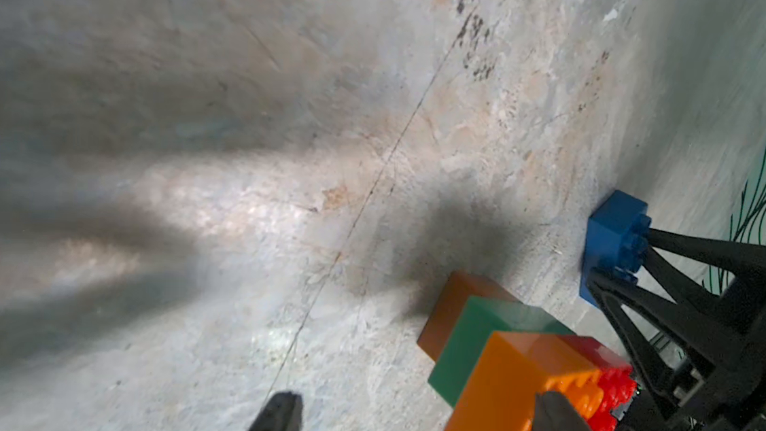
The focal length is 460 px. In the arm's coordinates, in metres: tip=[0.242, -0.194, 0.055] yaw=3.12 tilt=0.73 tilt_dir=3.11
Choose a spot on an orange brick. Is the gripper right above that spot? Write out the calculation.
Orange brick: at (527, 366)
Where the gripper would land: (300, 282)
Gap right in the image ≈ 0.038 m
Gap up in the image ≈ -0.017 m
Image right, in the arm's axes = (cos(yaw), sin(yaw)) = (cos(3.12), sin(3.12)) = (-1.000, 0.022)
Image up, in the arm's axes = (-sin(yaw), cos(yaw)) = (-0.022, -1.000)
Move = gap right × image right + gap up × image up = 0.038 × (-1.000, 0.022) + (-0.017) × (-0.022, -1.000) = (-0.038, 0.018) m
New position = tip + move = (0.242, -0.194) + (-0.038, 0.018) = (0.204, -0.176) m
Length of the move = √((-0.038)² + 0.018²) = 0.042 m
Lined up (within 0.02 m)? 0.042 ≥ 0.02, so no
